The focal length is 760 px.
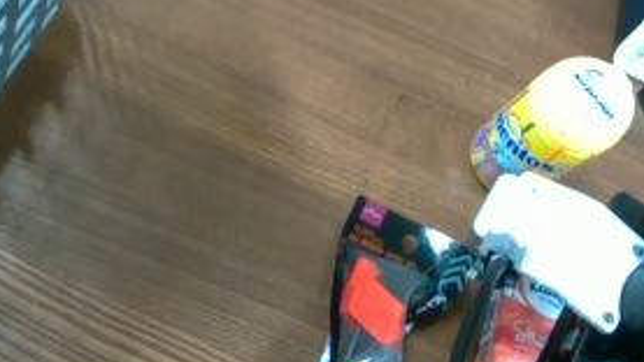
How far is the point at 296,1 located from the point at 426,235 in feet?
0.645

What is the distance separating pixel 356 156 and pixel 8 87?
225 millimetres

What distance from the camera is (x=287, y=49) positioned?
519 mm

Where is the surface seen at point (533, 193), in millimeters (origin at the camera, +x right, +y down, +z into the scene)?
(103, 6, 391)

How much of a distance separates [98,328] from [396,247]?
17.9 cm

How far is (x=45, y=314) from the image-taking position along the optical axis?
38.9 cm

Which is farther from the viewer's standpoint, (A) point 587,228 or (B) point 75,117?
(B) point 75,117

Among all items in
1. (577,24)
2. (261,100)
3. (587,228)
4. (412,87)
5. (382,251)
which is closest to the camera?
(587,228)

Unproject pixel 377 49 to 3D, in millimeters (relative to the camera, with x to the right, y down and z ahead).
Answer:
(38, -93, 547)

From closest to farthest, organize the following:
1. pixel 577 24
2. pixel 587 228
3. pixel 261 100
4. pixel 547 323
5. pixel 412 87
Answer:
1. pixel 587 228
2. pixel 547 323
3. pixel 261 100
4. pixel 412 87
5. pixel 577 24

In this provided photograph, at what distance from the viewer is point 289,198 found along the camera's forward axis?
47.1cm

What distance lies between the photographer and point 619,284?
371 millimetres

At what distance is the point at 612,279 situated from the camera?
1.218 ft

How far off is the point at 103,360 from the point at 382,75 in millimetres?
275

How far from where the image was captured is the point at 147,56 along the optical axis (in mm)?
478

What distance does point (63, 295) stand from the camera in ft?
1.301

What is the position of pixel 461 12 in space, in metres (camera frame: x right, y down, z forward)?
(0.103, -0.128, 0.590)

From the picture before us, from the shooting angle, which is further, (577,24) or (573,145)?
(577,24)

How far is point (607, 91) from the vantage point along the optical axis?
1.498 ft

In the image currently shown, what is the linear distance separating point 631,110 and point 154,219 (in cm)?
28.2

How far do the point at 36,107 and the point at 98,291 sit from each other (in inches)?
4.72

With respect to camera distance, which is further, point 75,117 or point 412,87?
point 412,87

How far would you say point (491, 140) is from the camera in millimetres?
503
